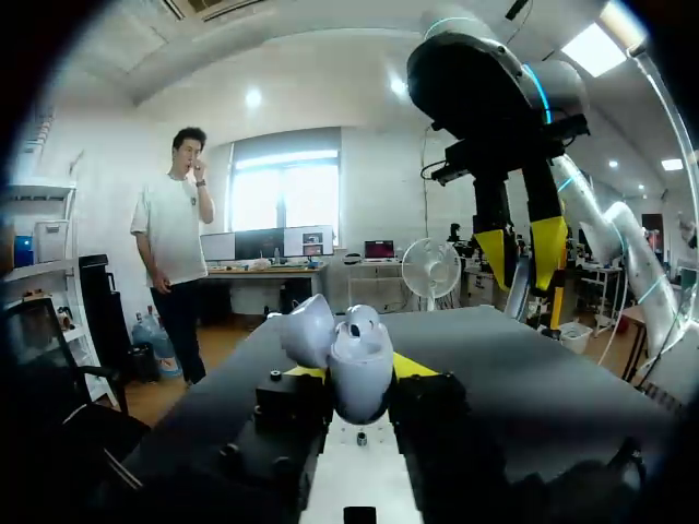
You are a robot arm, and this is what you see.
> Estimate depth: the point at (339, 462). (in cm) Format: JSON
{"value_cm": 15.7}
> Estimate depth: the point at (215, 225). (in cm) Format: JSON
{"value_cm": 276.1}
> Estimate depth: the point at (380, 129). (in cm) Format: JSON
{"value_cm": 269.2}
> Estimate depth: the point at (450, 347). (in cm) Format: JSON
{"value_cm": 40.5}
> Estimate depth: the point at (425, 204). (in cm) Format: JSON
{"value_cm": 276.3}
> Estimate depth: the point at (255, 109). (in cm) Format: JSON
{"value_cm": 200.9}
